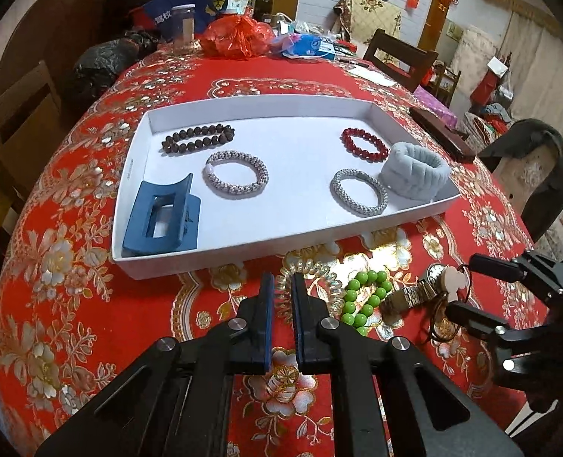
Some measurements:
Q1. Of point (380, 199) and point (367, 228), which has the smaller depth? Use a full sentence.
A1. Of point (380, 199) and point (367, 228), the camera is closer to point (367, 228).

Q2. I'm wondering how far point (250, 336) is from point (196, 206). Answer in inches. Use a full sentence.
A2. From point (196, 206) to point (250, 336) it is 5.3in.

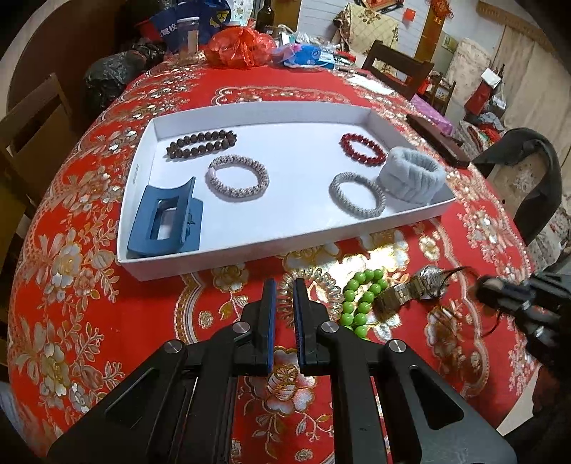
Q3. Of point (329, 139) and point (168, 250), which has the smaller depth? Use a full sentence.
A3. Of point (329, 139) and point (168, 250), the camera is closer to point (168, 250).

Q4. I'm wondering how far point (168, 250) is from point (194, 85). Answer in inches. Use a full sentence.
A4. From point (194, 85) to point (168, 250) it is 17.1in.

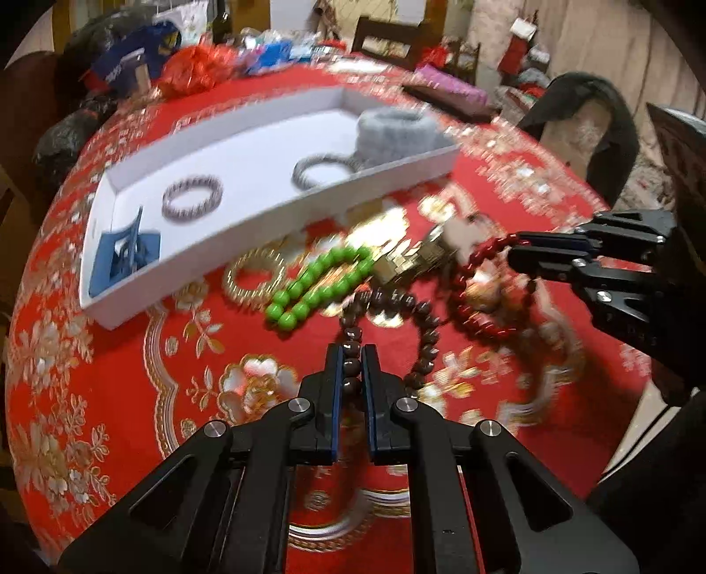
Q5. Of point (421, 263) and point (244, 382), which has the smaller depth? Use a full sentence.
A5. Of point (421, 263) and point (244, 382), the camera is closer to point (244, 382).

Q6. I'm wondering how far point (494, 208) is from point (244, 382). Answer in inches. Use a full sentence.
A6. From point (244, 382) to point (494, 208) it is 9.7in.

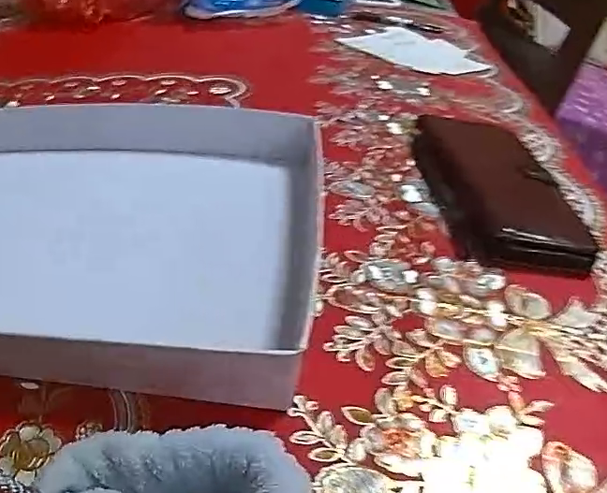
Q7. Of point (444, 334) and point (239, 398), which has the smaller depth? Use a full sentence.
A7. Of point (444, 334) and point (239, 398), the camera is closer to point (239, 398).

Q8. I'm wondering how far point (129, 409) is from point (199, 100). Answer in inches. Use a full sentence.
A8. From point (199, 100) to point (129, 409) it is 12.3in.

